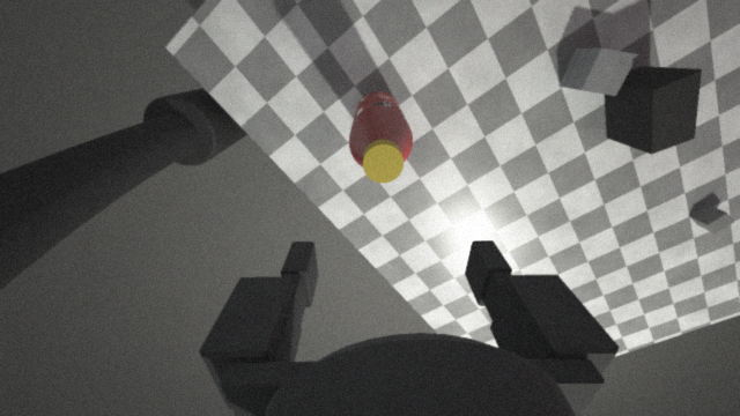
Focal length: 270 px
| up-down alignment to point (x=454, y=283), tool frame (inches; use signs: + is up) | -11.6 |
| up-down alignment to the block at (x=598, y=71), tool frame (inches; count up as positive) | 2.4 |
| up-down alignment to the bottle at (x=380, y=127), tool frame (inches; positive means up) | 1.0 |
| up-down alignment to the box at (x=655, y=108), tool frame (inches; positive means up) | 1.1 |
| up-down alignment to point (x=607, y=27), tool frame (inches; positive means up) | 4.0 |
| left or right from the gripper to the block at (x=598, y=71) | right |
